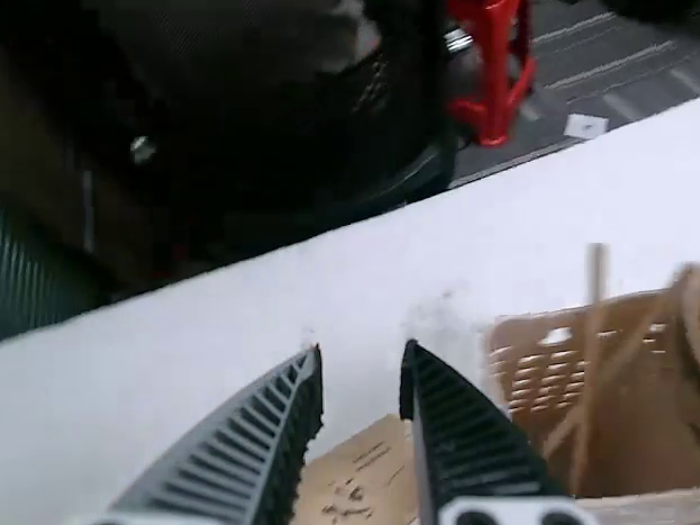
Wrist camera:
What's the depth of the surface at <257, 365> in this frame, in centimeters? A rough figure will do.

The surface at <257, 365> is at a depth of 39 centimeters.

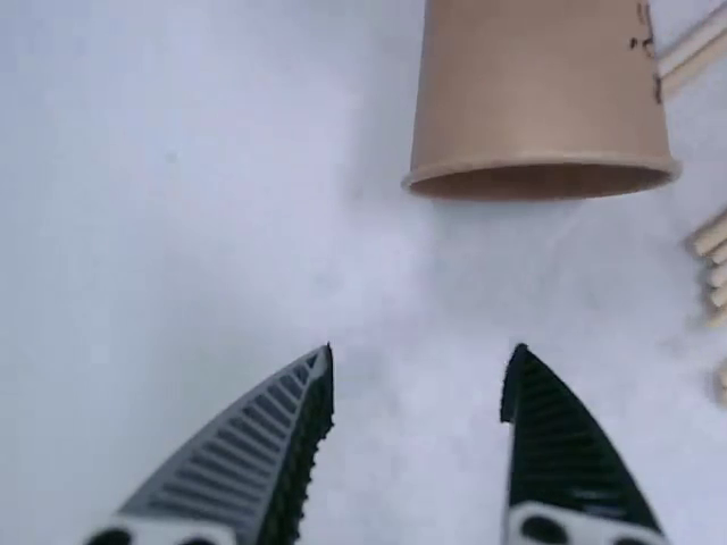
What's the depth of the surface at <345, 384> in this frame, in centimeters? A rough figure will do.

The surface at <345, 384> is at a depth of 22 centimeters.

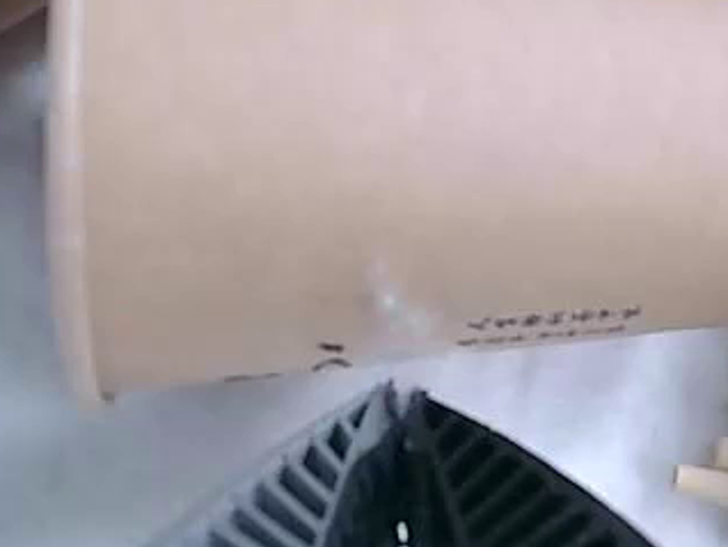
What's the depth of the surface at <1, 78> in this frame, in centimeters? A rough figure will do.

The surface at <1, 78> is at a depth of 18 centimeters.

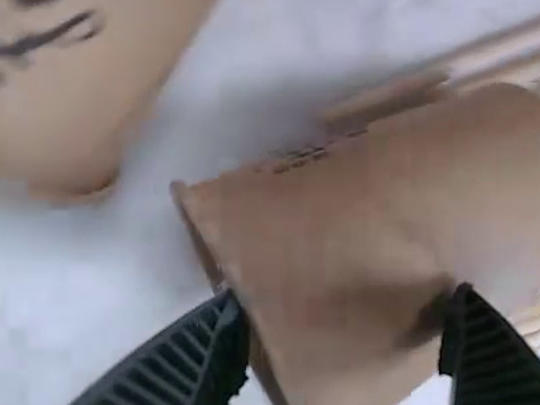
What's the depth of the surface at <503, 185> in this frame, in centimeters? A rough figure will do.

The surface at <503, 185> is at a depth of 14 centimeters.

